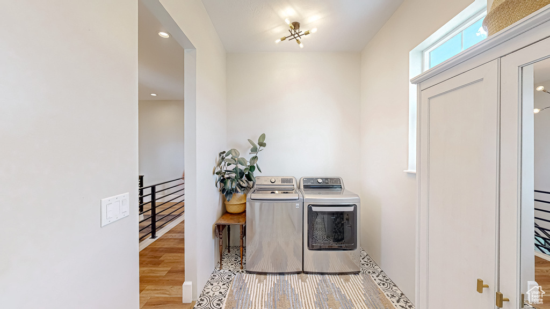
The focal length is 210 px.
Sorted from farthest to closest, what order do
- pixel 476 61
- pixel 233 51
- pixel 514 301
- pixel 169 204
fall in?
pixel 169 204 → pixel 233 51 → pixel 476 61 → pixel 514 301

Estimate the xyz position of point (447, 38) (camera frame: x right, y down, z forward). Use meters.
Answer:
(1.31, -0.88, 1.60)

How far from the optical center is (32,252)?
587 mm

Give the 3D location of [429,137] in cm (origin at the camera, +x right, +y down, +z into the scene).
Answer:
(69, -8, 94)

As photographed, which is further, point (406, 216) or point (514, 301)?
point (406, 216)

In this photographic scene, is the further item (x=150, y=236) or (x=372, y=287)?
(x=150, y=236)

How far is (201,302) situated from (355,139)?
2.50m

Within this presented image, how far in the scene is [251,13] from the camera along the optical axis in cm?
205

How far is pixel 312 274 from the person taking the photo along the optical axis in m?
2.21

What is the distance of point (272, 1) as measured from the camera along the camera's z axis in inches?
74.2

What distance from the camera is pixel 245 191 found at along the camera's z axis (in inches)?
98.4

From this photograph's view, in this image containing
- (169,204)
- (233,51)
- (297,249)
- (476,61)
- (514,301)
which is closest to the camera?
(514,301)

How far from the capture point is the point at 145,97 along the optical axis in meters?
5.25

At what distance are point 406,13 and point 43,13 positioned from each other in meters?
2.38

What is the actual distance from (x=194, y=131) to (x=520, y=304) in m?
1.91

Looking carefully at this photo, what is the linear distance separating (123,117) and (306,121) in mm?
2237

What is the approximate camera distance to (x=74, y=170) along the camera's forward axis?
2.34 feet

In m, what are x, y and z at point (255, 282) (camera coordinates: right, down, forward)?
(-0.19, 1.27, 2.08)

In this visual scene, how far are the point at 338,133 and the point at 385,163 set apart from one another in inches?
31.3

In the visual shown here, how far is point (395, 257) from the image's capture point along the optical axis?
2.03 metres

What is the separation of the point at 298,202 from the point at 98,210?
1.71 m

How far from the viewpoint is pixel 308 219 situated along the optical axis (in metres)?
2.20

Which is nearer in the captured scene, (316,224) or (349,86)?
(316,224)
